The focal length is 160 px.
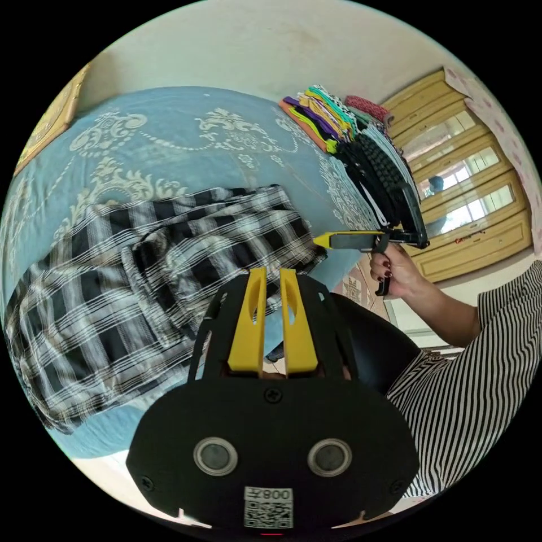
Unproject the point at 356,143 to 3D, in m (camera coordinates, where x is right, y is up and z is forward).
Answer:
(0.374, 0.594, 0.507)

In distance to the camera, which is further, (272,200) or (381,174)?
(381,174)

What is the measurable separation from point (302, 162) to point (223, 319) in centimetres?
60.6

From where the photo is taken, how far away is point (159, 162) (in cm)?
23.1

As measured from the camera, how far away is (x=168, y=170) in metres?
0.240

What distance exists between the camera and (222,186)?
0.298 meters

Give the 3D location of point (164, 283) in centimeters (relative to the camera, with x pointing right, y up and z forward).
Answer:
(-15.3, -1.0, 19.4)

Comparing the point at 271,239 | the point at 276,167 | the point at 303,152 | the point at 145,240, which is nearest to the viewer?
the point at 145,240

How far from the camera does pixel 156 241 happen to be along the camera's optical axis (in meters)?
0.190

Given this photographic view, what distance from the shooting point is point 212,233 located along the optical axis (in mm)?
254

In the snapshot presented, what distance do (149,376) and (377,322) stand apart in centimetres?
51.2

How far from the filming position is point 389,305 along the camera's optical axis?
67.30 inches

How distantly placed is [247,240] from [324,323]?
234mm

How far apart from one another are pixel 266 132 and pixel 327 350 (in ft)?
2.223

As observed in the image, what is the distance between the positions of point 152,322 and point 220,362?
181 millimetres

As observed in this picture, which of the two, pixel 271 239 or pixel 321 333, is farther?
pixel 271 239

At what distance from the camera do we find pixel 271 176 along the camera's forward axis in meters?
0.380

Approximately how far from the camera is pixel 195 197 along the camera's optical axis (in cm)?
24.7

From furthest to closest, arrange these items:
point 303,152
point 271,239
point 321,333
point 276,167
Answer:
point 303,152, point 276,167, point 271,239, point 321,333

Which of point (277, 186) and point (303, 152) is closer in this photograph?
point (277, 186)

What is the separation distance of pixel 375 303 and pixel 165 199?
202.0 centimetres

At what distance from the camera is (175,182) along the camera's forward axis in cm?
24.5

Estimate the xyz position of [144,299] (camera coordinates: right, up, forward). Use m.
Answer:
(-0.176, -0.032, 0.174)
